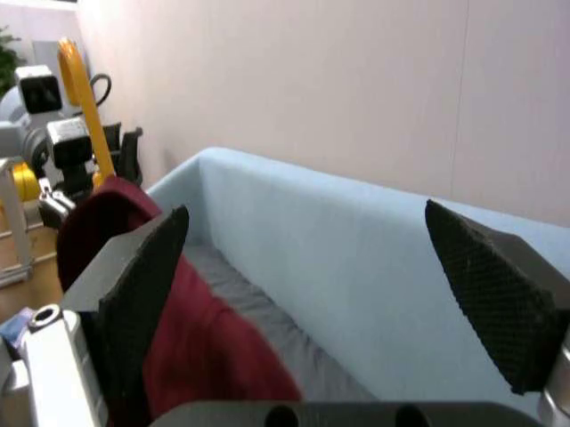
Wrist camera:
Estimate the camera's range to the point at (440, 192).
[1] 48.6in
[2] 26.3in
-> [2] 26.3in
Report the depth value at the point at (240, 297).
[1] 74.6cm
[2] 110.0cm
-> [2] 110.0cm
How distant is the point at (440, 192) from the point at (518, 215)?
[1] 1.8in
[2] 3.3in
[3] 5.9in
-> [3] 5.9in
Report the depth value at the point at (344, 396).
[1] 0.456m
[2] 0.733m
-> [2] 0.733m
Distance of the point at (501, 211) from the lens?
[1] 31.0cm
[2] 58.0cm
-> [2] 58.0cm
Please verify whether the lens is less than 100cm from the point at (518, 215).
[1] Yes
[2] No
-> [1] Yes
